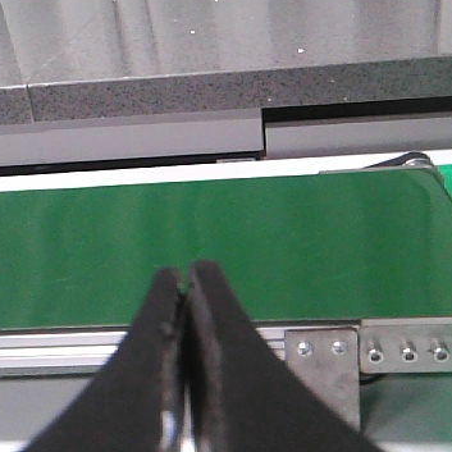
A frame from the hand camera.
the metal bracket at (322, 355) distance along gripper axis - 145 mm.
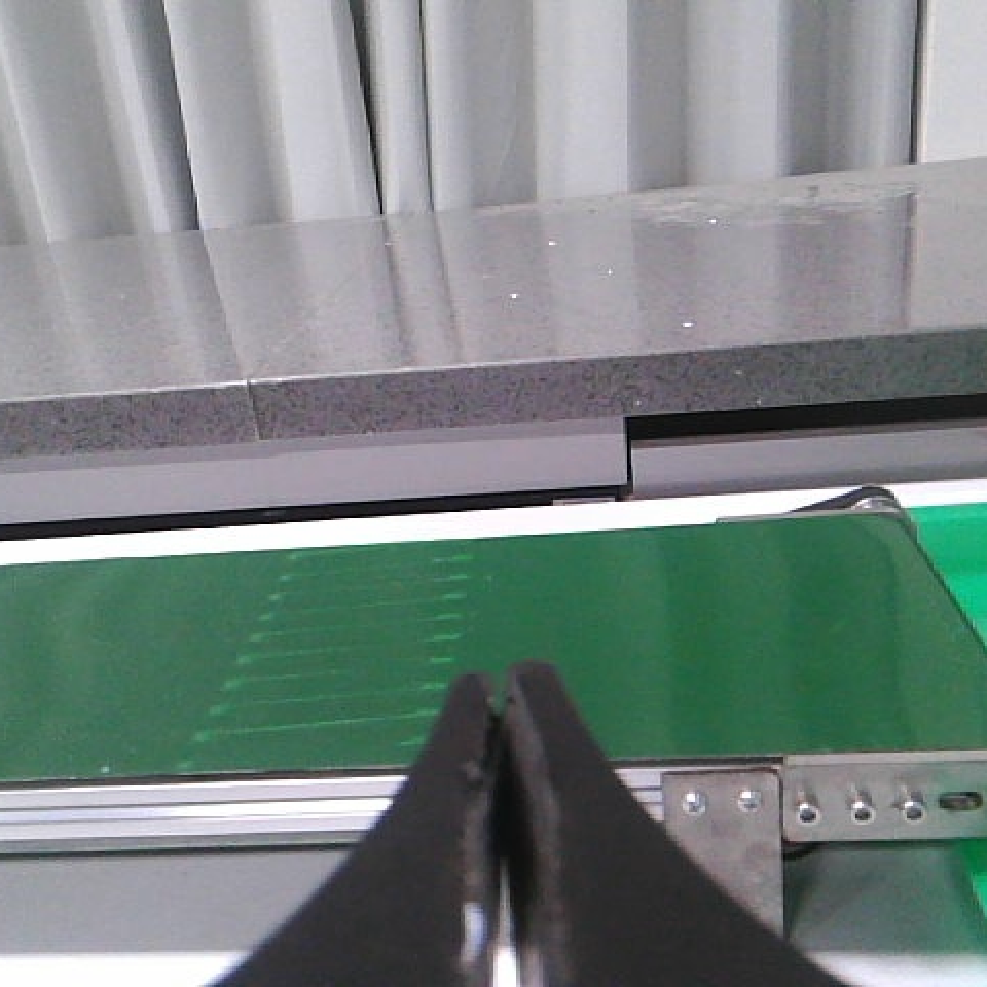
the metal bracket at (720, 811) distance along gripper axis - 146 mm.
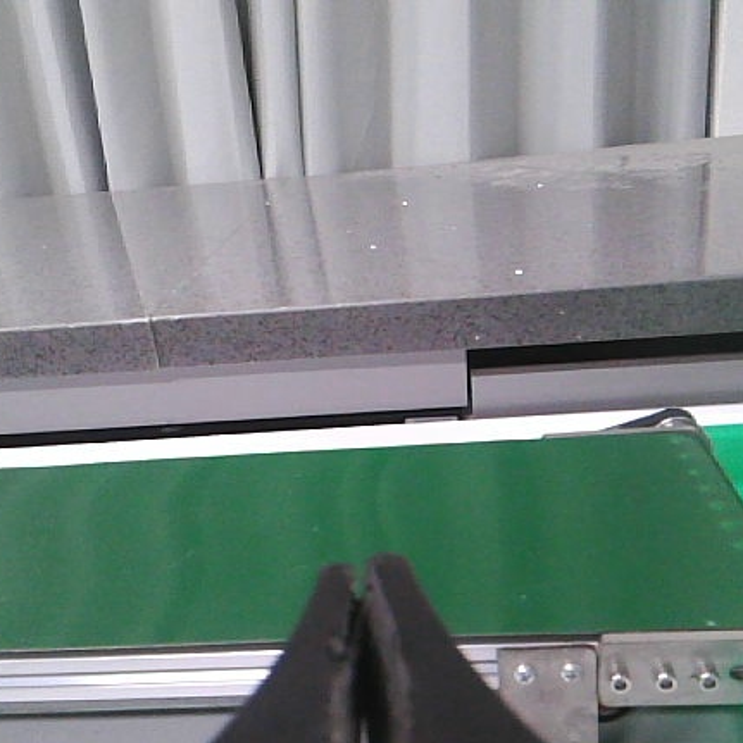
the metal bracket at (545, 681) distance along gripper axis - 145 mm.
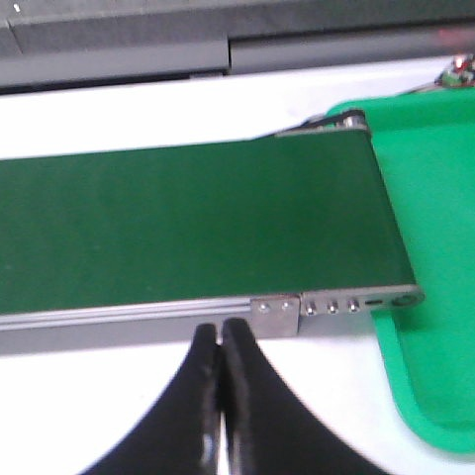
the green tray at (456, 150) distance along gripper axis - 369 mm.
